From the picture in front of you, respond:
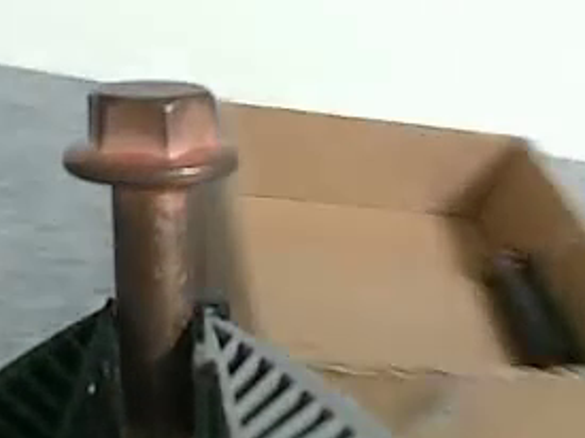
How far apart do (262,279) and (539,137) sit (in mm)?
215

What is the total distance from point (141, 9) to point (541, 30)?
0.667 ft

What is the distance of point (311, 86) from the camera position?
50.9 cm

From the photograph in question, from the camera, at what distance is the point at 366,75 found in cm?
50.8

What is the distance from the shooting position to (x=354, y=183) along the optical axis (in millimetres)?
439

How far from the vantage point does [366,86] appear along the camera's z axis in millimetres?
512

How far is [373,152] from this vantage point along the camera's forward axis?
431 millimetres

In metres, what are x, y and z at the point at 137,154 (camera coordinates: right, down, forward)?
(-0.018, -0.008, 0.110)

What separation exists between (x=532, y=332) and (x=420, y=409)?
0.093 m

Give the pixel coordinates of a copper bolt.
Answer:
[152, 220]

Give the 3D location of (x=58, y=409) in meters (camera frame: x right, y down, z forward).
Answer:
(-0.026, 0.022, 0.107)

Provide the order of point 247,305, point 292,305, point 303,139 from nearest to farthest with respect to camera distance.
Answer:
point 247,305 → point 292,305 → point 303,139

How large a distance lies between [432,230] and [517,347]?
0.076m

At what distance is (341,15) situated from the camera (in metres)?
0.486

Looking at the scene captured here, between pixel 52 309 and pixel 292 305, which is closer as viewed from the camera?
pixel 52 309

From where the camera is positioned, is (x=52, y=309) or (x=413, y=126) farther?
(x=413, y=126)

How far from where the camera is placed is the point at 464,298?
1.376ft

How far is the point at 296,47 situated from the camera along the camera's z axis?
1.623 feet
